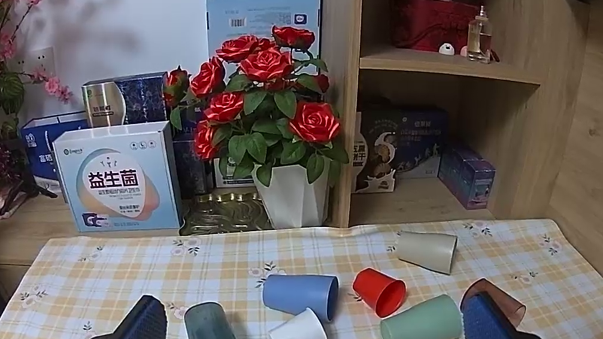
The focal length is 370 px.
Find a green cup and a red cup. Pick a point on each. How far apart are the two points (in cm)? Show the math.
Green cup: pixel (420, 324), depth ≈ 47.3 cm
Red cup: pixel (379, 290), depth ≈ 53.6 cm
Gap in the image plane ≈ 5.9 cm
Depth gap = 53.6 - 47.3 = 6.3 cm
Distance = √(gap in the image plane² + depth gap²) = √(5.9² + 6.3²) = 8.6 cm
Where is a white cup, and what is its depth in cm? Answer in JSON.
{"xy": [298, 334], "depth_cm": 46.5}
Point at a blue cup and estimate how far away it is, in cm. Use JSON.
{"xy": [302, 295], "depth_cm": 52.5}
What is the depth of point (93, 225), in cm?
77.1
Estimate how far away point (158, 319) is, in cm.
10.5
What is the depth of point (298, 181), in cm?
69.1
